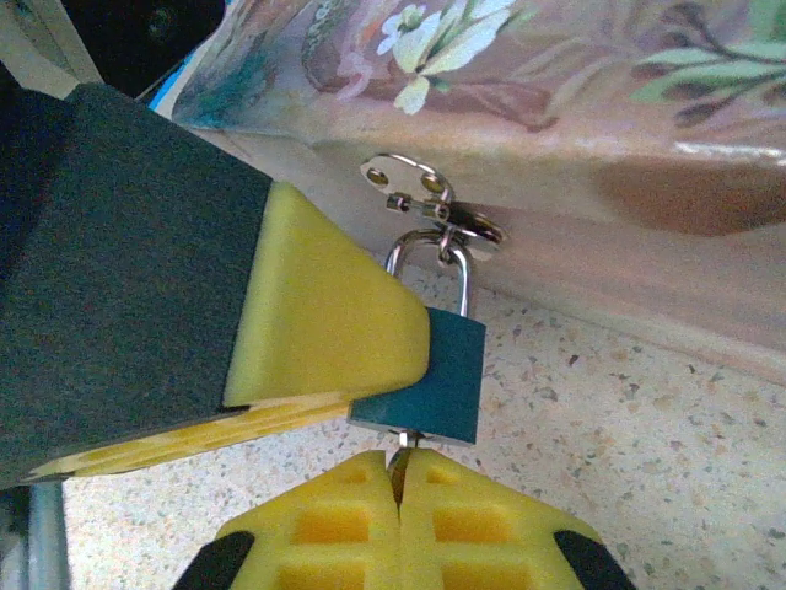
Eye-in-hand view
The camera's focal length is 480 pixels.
Would pulling the pink pictured tin box near (x=577, y=111) to the left bring it closer to the centre of the photo?
Yes.
With y growing downward, would a filter keeping objects whose y is smaller than the y of the padlock near (x=430, y=369) keep the key near (x=399, y=473)?
No.
